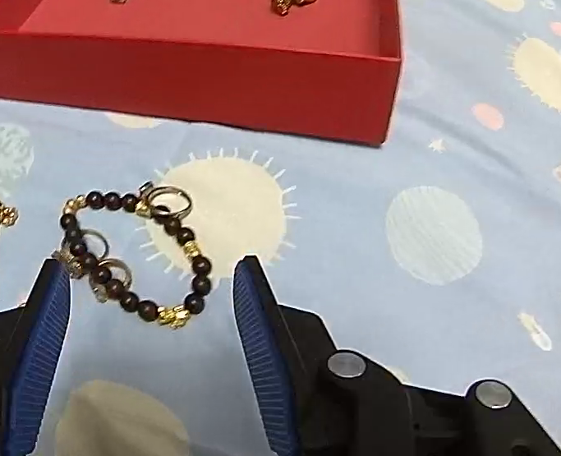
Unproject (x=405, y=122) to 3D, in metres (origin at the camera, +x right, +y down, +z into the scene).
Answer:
(0.065, -0.050, 0.247)

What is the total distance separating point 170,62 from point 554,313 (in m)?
0.20

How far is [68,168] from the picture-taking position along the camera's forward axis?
0.730ft

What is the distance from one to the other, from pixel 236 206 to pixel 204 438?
98mm

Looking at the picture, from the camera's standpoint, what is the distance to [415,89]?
10.24 inches

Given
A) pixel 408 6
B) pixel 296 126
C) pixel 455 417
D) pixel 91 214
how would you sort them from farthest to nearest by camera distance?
pixel 408 6 → pixel 296 126 → pixel 91 214 → pixel 455 417

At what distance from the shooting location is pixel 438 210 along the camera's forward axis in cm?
22.0

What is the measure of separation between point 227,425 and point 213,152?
0.12 m

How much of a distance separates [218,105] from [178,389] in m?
0.13

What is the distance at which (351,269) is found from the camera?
0.20m

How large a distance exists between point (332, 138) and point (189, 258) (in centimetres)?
9.0

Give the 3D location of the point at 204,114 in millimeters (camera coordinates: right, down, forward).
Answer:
(-36, -54, 235)

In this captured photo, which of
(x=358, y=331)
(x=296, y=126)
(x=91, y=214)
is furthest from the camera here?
(x=296, y=126)

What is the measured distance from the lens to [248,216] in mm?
215

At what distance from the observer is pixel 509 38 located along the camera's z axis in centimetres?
29.2

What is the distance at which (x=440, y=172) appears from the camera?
0.761 ft

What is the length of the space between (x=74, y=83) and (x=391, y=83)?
15.2 cm

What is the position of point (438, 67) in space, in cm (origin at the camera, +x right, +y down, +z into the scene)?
(9.4, -8.6, 27.1)

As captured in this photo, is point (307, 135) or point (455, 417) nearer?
point (455, 417)

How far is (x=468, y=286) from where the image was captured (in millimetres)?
201

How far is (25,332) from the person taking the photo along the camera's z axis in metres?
0.08

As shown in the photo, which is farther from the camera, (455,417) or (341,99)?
(341,99)
